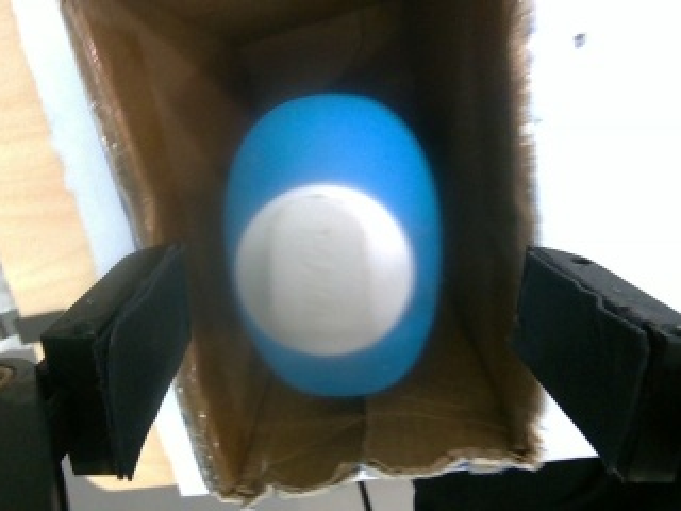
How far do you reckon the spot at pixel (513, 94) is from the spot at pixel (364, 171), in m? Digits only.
0.039
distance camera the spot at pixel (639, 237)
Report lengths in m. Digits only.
0.271
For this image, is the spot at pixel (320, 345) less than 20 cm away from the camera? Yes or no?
yes
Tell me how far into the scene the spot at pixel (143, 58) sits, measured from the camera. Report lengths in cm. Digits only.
12.4
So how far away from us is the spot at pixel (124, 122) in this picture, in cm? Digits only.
10.8
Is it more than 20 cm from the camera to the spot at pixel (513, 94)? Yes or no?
no
